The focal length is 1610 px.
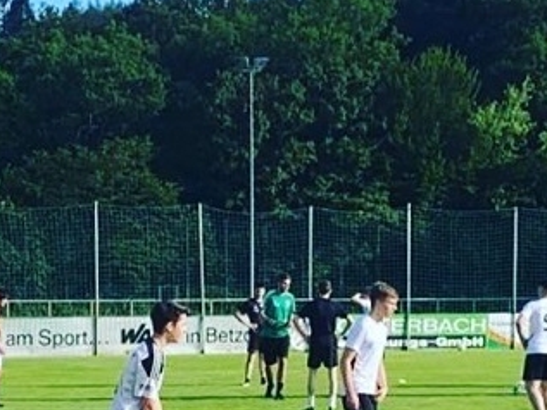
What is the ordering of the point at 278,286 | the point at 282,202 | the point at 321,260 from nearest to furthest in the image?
the point at 278,286
the point at 321,260
the point at 282,202

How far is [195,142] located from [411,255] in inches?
1401

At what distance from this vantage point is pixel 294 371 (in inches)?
1329

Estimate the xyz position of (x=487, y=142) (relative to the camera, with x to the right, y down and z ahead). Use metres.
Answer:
(10.14, -2.99, 76.22)

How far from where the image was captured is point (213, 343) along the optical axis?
1669 inches

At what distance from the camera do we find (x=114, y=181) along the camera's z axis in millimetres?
74704

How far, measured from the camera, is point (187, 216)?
4563 cm

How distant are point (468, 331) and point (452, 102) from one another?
115ft

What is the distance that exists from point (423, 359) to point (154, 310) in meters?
28.8

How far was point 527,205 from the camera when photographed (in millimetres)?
73307

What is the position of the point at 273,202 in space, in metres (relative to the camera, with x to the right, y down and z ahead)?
(0.00, -0.12, 73.66)

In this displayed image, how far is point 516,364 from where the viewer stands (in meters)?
35.0

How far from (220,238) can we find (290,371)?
12727 mm

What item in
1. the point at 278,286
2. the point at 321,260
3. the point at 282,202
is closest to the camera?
the point at 278,286

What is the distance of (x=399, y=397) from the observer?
1015 inches

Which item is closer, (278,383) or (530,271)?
(278,383)

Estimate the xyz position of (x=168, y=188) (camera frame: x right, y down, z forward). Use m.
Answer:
(-4.86, -0.75, 74.79)

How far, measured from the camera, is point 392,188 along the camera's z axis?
252 feet

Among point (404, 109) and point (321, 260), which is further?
point (404, 109)

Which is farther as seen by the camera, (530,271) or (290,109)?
(290,109)

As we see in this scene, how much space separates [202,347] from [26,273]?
5.45 metres

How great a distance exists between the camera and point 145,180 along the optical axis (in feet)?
245

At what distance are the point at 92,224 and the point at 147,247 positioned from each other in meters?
1.91
